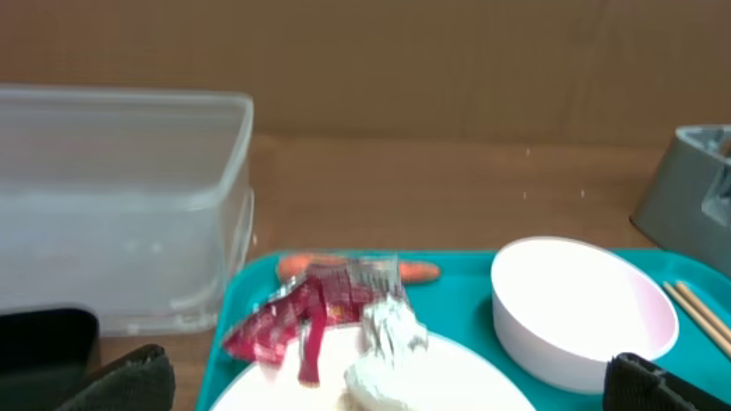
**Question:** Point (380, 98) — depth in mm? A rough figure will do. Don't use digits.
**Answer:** Five hundred ninety-one millimetres.

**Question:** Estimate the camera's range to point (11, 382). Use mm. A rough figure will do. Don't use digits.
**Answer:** Two hundred seventy-three millimetres.

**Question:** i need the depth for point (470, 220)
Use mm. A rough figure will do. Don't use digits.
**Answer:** Four hundred fifty-one millimetres.

